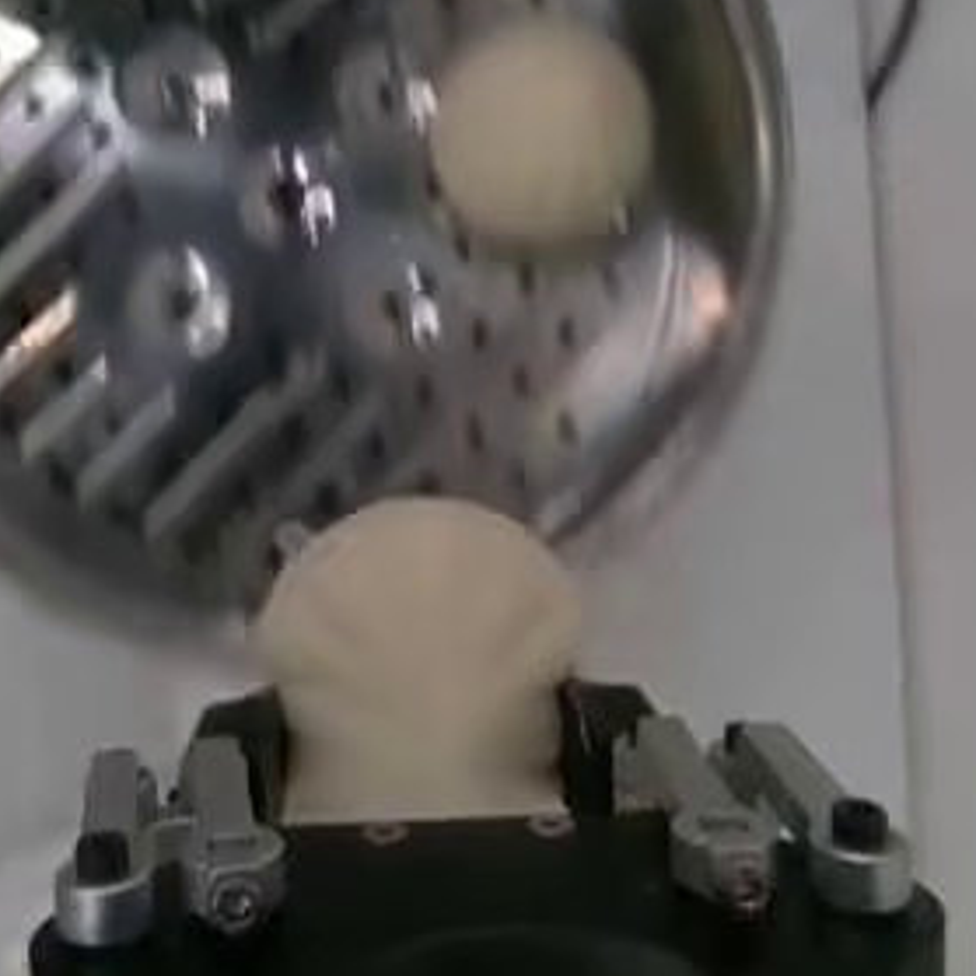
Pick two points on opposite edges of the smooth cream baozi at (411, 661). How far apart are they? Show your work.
True size ≈ 6.6 cm
Endpoints: (265, 668), (579, 654)
Apparent size = √((579 − 265)² + (668 − 654)²) = 314 px
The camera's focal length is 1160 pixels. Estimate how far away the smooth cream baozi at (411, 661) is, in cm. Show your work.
Depth = focal length × true size ÷ apparent size = 1160 × 6.6 ÷ 314 = 24.4 cm
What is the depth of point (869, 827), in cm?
15.8
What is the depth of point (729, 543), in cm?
57.6
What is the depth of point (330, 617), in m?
0.239
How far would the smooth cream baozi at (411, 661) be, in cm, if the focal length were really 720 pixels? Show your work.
Depth = focal length × true size ÷ apparent size = 720 × 6.6 ÷ 314 = 15.1 cm
